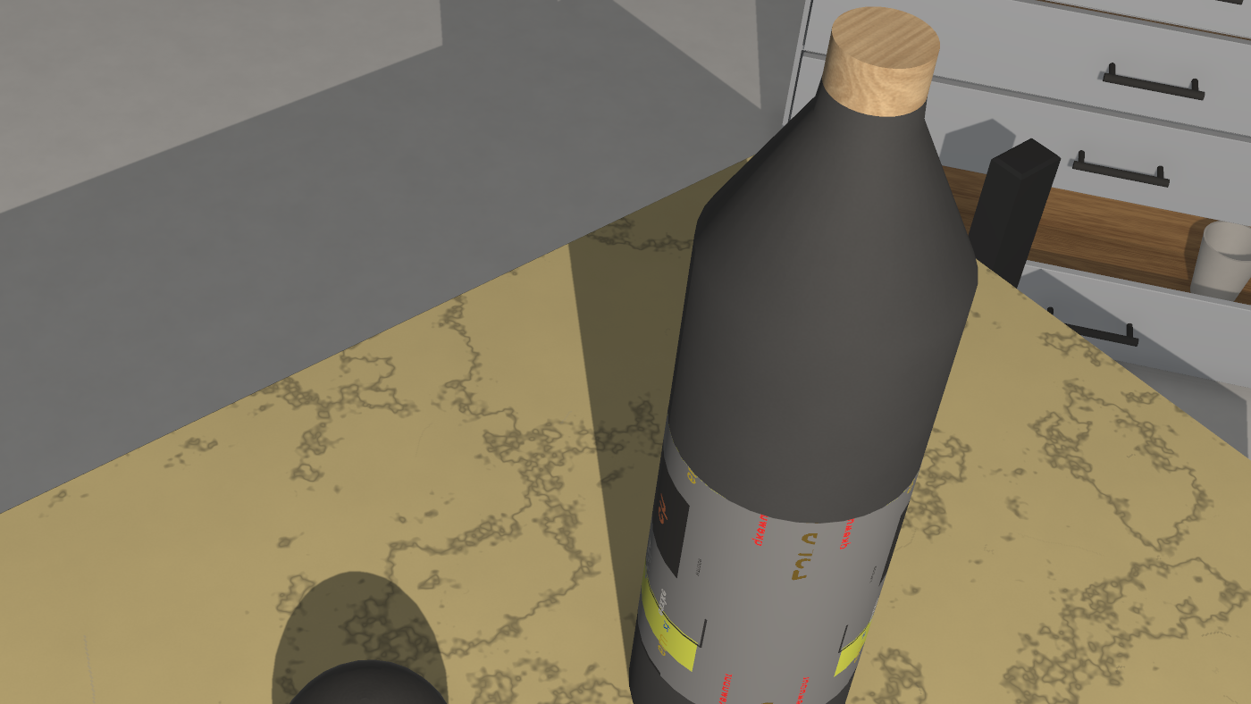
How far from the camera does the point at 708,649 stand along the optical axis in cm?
59.1

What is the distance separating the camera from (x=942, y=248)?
1.580ft

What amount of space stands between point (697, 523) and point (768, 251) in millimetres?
116

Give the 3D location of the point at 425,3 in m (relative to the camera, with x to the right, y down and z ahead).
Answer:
(-0.321, -0.560, 2.657)

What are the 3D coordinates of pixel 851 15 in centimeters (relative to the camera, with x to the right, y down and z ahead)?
(6.3, -9.4, 46.0)

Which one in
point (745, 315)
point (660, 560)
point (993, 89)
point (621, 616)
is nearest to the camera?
point (745, 315)

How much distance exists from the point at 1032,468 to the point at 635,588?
0.203 m

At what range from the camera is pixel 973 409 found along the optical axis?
79.5cm

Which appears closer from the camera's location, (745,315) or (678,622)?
(745,315)

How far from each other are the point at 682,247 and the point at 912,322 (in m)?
0.387

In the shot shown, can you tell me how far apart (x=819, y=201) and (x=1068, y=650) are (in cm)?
31.4

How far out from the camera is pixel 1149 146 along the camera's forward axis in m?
2.137

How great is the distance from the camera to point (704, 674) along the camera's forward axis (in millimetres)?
602

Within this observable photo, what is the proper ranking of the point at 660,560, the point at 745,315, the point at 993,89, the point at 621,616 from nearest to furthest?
the point at 745,315 < the point at 660,560 < the point at 621,616 < the point at 993,89

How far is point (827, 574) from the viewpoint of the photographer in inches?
21.78

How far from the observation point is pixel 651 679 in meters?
0.632

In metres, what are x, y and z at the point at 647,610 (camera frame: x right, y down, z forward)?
(0.008, 0.097, 0.618)

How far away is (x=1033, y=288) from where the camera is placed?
2.130m

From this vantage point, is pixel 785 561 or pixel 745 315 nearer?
pixel 745 315

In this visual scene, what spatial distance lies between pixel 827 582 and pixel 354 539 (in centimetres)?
23.8

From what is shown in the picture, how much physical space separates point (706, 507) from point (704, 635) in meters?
0.064

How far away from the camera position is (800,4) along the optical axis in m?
2.747
